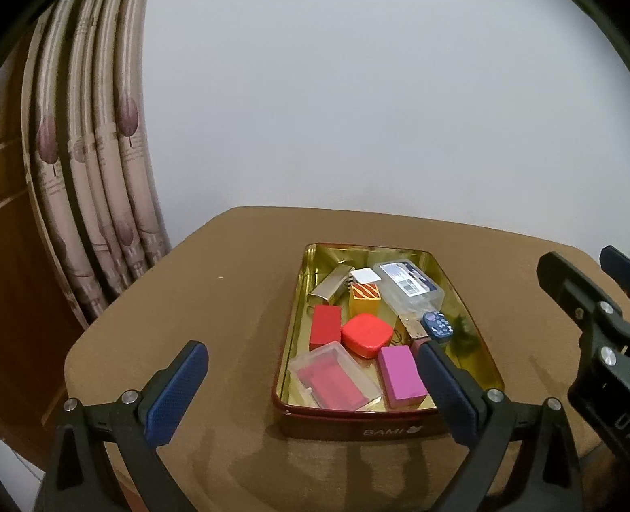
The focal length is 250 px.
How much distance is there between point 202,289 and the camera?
331mm

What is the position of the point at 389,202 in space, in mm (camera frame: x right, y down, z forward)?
(186, -135, 594)

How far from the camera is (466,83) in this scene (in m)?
0.395

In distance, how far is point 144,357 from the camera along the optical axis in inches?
8.55

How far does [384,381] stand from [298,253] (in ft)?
0.877

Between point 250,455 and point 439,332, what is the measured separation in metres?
0.207

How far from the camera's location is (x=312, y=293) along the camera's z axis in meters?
0.288

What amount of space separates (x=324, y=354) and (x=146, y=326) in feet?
0.769

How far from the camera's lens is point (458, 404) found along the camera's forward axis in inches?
2.51

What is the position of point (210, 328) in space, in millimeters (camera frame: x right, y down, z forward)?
(-123, 83, 266)

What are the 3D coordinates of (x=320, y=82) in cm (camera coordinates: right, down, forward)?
(1.4, -40.3, 48.0)

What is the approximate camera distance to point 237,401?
0.185 m

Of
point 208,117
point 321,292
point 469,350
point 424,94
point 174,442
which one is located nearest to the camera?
point 174,442

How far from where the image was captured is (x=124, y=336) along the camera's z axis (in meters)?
0.240

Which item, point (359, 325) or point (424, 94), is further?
point (424, 94)

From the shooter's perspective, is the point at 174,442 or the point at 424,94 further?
the point at 424,94

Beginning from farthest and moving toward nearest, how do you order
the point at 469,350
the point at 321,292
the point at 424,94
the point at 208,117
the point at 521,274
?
the point at 208,117, the point at 424,94, the point at 521,274, the point at 321,292, the point at 469,350

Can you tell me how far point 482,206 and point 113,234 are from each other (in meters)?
1.057

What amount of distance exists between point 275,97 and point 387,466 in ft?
2.238

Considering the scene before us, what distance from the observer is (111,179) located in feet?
1.787

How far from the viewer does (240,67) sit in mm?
484

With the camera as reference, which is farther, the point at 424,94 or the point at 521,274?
the point at 424,94

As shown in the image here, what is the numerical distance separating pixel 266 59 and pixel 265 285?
54.2 centimetres
